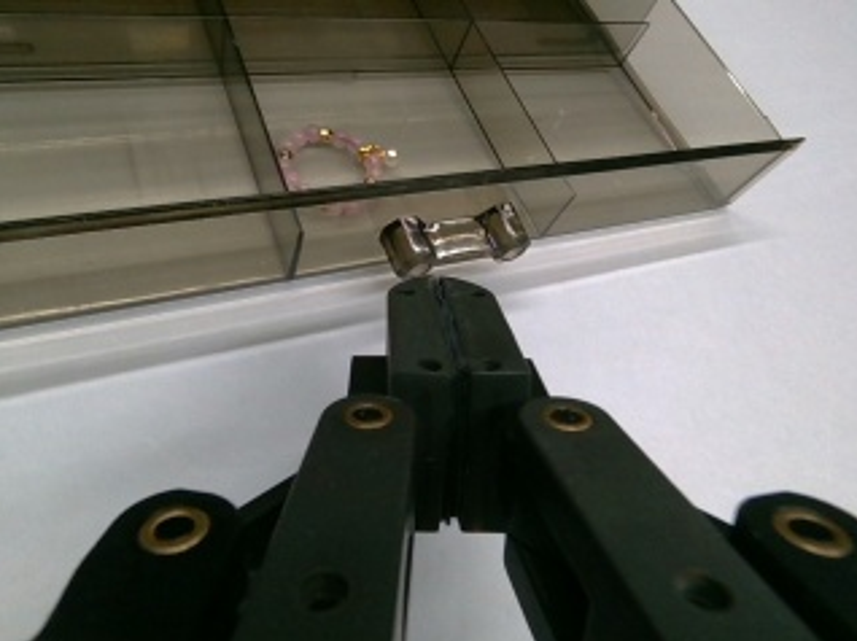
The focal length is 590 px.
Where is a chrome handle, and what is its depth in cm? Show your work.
Pixel: (459, 241)
Edges: (387, 251), (520, 226)
Apparent size = √((520 − 387)² + (251 − 226)²) = 135 px
Physical size ≈ 3.2 cm
Distance = focal length × physical size / apparent size = 590 × 3.2 / 135 = 14.0 cm
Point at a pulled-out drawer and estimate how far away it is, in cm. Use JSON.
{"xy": [71, 222], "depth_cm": 9.3}
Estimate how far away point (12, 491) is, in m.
0.099
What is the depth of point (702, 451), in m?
0.141
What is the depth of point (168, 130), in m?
0.145
